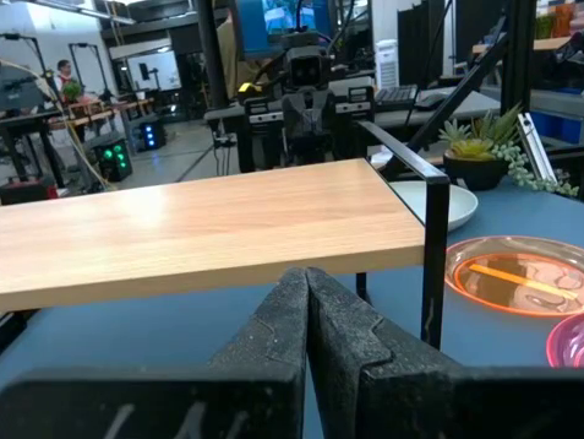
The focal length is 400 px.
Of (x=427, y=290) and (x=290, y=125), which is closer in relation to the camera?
(x=427, y=290)

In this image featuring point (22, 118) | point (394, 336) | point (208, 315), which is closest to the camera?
point (394, 336)

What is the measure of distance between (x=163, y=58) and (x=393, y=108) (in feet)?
12.41

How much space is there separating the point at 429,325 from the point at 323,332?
0.490 feet

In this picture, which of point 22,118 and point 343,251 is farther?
point 22,118

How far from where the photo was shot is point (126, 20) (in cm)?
399.9

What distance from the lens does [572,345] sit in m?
0.31

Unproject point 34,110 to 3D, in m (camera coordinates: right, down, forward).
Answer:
(-2.341, -0.986, 3.468)

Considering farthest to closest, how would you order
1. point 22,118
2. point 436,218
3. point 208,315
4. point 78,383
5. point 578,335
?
point 22,118 > point 208,315 > point 578,335 > point 436,218 > point 78,383

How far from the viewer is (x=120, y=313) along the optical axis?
43.9 cm

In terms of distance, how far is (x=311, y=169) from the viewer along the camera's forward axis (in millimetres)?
354

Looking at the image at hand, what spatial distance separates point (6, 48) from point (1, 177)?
1.16 m

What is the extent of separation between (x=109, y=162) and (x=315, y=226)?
4247 millimetres

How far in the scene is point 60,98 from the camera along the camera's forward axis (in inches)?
144.71

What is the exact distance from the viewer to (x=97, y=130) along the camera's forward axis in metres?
4.13

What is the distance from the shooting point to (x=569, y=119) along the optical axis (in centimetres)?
231.0

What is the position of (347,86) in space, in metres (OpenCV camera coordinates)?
(0.077, -0.187, 0.565)

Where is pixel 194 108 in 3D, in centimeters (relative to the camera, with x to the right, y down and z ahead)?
(-111.3, -125.3, 444.7)

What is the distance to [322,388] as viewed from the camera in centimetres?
8.4

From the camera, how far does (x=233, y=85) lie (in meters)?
1.14

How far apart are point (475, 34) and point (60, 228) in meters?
4.61

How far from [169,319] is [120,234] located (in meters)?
0.18

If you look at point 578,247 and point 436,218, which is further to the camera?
point 578,247
